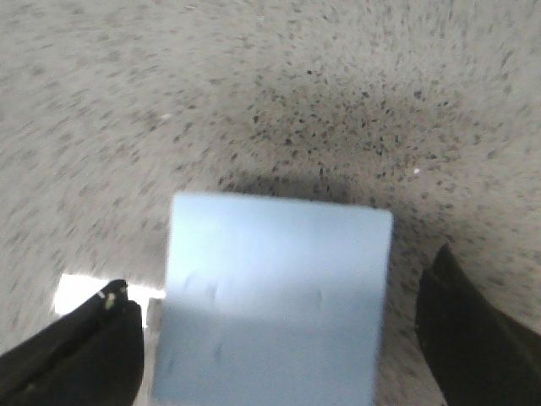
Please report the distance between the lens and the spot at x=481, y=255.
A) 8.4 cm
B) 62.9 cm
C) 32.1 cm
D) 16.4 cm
D
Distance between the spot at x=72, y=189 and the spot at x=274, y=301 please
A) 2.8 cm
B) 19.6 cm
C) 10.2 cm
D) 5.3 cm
C
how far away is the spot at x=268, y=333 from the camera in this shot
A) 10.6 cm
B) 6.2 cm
A
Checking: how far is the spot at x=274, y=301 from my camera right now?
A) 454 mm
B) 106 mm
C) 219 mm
B
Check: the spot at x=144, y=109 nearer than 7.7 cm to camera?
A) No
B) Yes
A
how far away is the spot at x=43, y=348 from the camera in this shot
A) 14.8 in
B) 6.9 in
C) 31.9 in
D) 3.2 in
D
